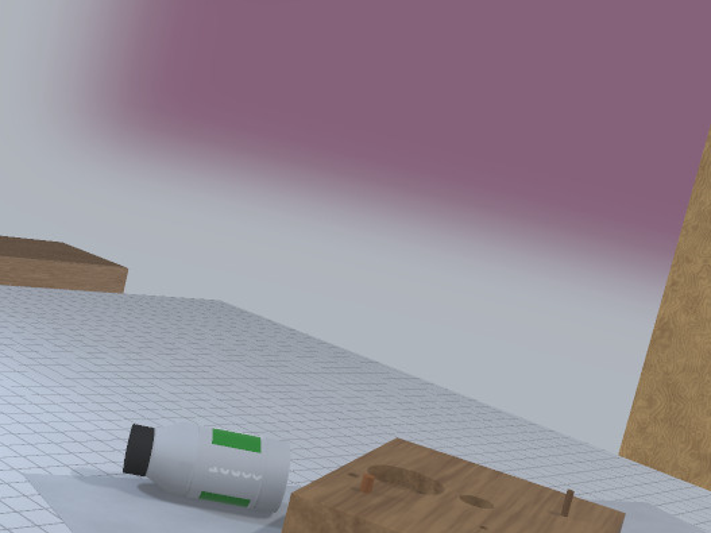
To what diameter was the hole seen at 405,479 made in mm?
51 mm
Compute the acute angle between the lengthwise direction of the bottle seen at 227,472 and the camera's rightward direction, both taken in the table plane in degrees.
12°
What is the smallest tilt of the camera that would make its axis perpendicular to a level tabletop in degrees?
84°
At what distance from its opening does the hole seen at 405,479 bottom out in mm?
11 mm
